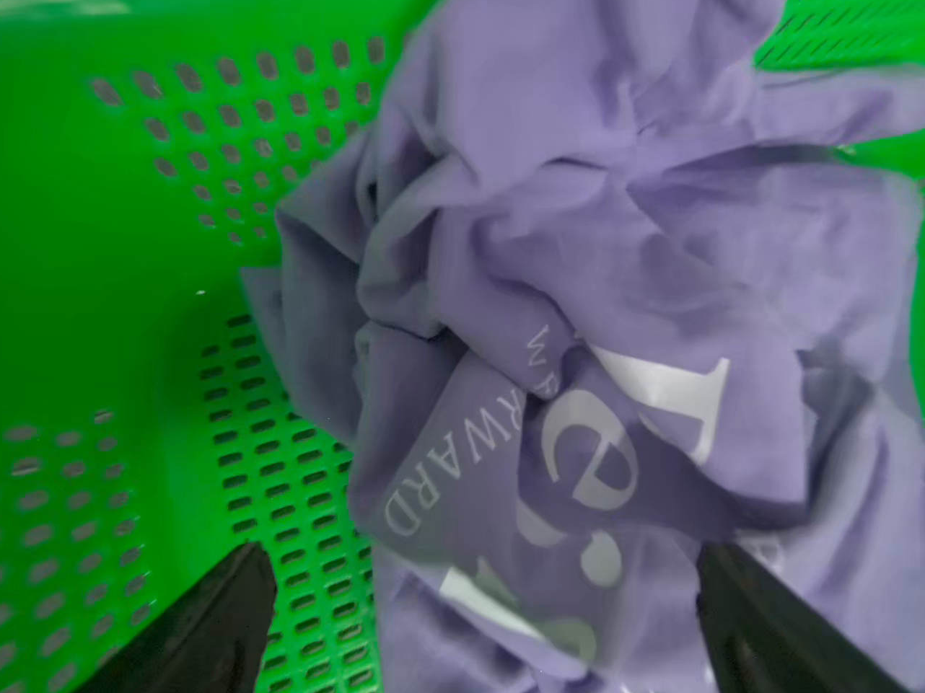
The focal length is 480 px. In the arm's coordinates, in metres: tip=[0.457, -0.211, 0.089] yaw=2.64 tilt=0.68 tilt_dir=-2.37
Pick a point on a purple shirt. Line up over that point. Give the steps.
Purple shirt: pixel (618, 228)
Where the gripper would land: (465, 536)
Gap right in the picture ~ 0.042 m
Gap up in the picture ~ 0.072 m
Picture right, in the arm's axes = (cos(yaw), sin(yaw)) = (cos(2.64), sin(2.64)) = (-0.877, 0.481)
Picture up, in the arm's axes = (-sin(yaw), cos(yaw)) = (-0.481, -0.877)
Move = gap right * picture right + gap up * picture up = 0.042 * (-0.877, 0.481) + 0.072 * (-0.481, -0.877) = (-0.071, -0.043) m
Goal = tip + move = (0.457, -0.211) + (-0.071, -0.043) = (0.386, -0.254) m
Distance to move = sqrt((-0.071)**2 + (-0.043)**2) = 0.083 m
Lined up before moving (within 0.02 m)? 0.083 >= 0.02, so no
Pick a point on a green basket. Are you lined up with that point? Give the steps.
Green basket: pixel (19, 228)
Where the gripper would land: (465, 536)
Gap right in the picture ~ -0.092 m
Gap up in the picture ~ 0.062 m
Picture right, in the arm's axes = (cos(yaw), sin(yaw)) = (cos(2.64), sin(2.64)) = (-0.877, 0.481)
Picture up, in the arm's axes = (-sin(yaw), cos(yaw)) = (-0.481, -0.877)
Move = gap right * picture right + gap up * picture up = -0.092 * (-0.877, 0.481) + 0.062 * (-0.481, -0.877) = (0.051, -0.099) m
Goal = tip + move = (0.457, -0.211) + (0.051, -0.099) = (0.508, -0.310) m
Distance to move = sqrt(0.051**2 + (-0.099)**2) = 0.111 m
Lined up (within 0.02 m)? 0.111 >= 0.02, so no
